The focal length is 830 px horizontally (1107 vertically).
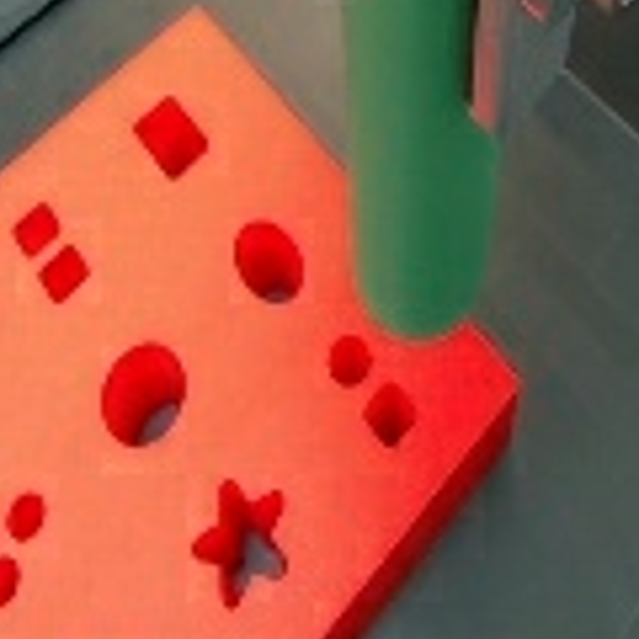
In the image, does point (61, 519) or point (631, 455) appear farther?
point (631, 455)

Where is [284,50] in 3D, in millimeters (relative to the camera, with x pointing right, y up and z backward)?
(-20, 116, -472)

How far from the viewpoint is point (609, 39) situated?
16.55 inches

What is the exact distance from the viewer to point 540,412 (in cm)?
38.9

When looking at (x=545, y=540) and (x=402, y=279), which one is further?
(x=545, y=540)

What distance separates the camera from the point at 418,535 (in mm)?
346

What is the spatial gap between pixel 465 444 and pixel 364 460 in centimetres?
4.1

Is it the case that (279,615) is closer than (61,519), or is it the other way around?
(279,615)

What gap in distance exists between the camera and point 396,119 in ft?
0.461

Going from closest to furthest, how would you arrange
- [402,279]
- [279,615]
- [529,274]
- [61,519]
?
[402,279], [279,615], [61,519], [529,274]

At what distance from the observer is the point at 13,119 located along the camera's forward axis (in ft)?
1.559

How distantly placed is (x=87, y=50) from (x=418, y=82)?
397 millimetres

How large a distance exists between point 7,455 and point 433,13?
0.931 ft

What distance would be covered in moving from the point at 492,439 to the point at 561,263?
95 mm

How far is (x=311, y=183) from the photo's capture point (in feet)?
1.268

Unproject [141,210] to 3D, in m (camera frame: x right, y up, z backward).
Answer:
(-0.082, 0.039, -0.391)

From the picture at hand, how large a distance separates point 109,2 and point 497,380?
30.1 centimetres

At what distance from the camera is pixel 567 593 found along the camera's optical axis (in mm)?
361

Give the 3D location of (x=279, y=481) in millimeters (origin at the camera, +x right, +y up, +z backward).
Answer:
(-15, -47, -339)

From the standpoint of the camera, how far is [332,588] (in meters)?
0.323

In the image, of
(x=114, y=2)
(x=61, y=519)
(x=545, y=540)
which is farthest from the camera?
(x=114, y=2)

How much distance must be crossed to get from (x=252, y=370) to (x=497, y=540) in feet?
0.399

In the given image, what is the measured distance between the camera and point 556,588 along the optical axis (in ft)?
1.188
